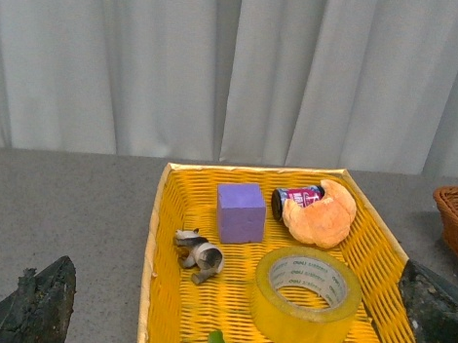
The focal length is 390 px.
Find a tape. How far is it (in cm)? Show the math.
Pixel: (306, 330)
Edges: (255, 282), (353, 318)
Span in the image = sqrt((353 - 255)^2 + (318 - 282)^2) = 104 px
Real span ≈ 9.9 cm
Distance = focal length * real span / span in the image = 390 * 9.9 / 104 = 37.1 cm
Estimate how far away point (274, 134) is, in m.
0.71
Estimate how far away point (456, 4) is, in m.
0.57
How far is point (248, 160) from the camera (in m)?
0.74
